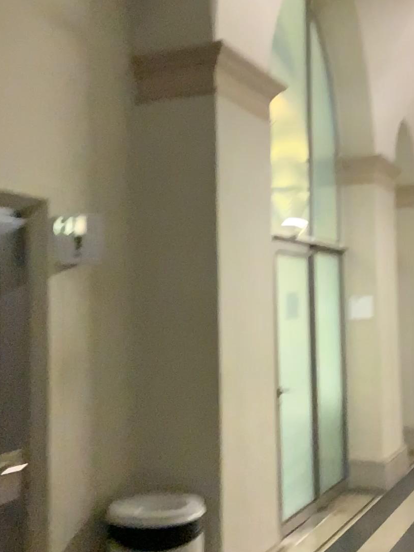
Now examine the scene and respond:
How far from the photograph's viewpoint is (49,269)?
12.2 ft

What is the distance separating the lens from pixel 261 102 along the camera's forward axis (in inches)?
191

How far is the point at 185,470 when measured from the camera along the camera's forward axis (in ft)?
13.7

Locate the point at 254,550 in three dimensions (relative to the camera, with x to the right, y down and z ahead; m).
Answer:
(0.28, 1.61, 4.77)

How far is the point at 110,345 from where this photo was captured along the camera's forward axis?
166 inches

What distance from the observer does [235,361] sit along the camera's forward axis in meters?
4.39

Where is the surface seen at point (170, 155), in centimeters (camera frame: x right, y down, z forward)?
(-19, -64, 428)

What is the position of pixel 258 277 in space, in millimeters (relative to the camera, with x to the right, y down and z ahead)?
(297, 7, 4688)

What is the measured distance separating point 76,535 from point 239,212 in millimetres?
1882

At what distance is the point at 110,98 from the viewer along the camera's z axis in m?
4.32

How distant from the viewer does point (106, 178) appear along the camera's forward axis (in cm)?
425

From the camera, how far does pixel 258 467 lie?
188 inches

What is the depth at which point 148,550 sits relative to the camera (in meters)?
3.67

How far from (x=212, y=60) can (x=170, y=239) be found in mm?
990

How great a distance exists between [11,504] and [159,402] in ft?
3.18
